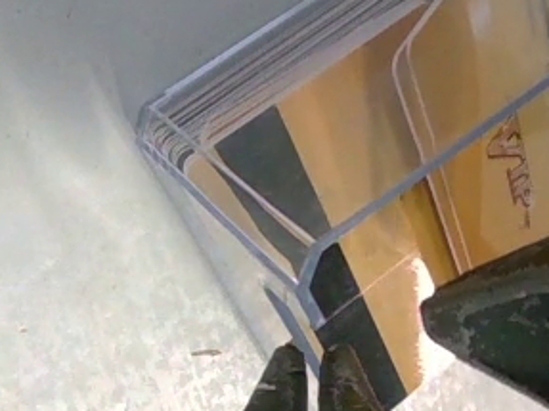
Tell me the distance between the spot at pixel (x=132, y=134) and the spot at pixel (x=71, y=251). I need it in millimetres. About 25 mm.
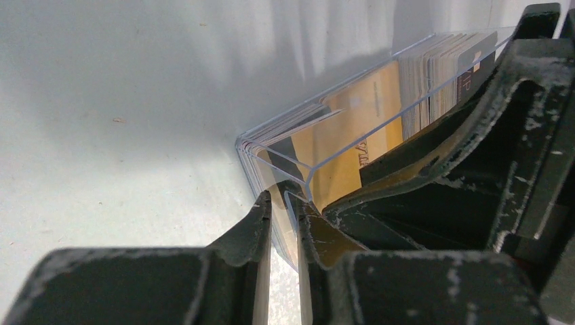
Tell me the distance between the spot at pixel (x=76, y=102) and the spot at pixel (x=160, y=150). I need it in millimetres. About 36 mm.
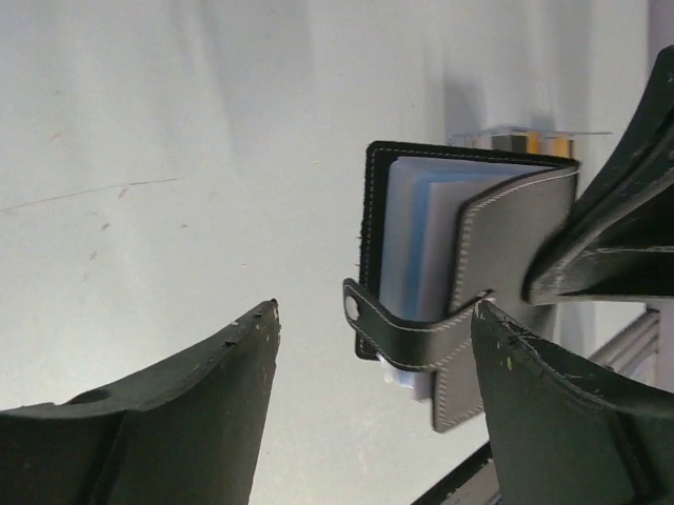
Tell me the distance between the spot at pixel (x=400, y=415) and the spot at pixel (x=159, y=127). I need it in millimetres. About 286 mm.
